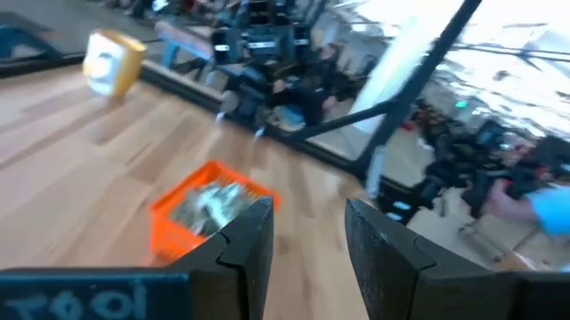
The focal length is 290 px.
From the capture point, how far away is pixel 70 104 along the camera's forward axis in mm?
461

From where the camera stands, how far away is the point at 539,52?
3.066 metres

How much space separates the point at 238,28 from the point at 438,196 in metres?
0.714

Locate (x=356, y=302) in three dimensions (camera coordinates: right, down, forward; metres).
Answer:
(0.091, 0.184, 0.376)

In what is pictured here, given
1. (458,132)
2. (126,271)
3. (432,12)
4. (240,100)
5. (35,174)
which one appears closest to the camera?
(126,271)

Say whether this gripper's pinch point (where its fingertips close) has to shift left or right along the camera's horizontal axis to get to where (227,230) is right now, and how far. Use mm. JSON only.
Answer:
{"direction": "left", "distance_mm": 26}

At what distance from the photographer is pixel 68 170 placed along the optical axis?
13.46 inches

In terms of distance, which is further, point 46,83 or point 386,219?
point 46,83

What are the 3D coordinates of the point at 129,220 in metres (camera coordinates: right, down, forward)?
(-0.178, 0.065, 0.323)

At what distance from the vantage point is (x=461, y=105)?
342.1 cm

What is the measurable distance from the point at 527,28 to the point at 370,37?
5.337ft

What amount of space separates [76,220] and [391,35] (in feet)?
12.262

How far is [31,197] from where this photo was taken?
289 millimetres

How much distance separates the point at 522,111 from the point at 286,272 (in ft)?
12.946

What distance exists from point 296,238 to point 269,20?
0.402m

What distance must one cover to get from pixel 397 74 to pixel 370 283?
11.751ft

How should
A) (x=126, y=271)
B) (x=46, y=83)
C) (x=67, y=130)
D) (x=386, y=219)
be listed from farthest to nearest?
(x=46, y=83)
(x=67, y=130)
(x=386, y=219)
(x=126, y=271)

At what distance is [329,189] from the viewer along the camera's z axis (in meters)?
0.644

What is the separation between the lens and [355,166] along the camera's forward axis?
0.795 m

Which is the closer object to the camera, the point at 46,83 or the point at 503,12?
the point at 46,83

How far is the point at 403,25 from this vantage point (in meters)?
3.176

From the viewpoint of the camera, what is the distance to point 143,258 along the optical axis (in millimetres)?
290

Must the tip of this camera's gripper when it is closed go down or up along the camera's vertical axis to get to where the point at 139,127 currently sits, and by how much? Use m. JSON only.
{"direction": "up", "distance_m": 0.080}

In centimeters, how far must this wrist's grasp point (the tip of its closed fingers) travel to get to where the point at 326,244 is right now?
37.2

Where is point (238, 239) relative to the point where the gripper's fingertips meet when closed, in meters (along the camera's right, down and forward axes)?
(-0.022, 0.000, -0.038)

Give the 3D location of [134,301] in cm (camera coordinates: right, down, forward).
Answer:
(-1.9, 1.8, 3.6)

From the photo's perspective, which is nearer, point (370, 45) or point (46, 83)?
point (46, 83)
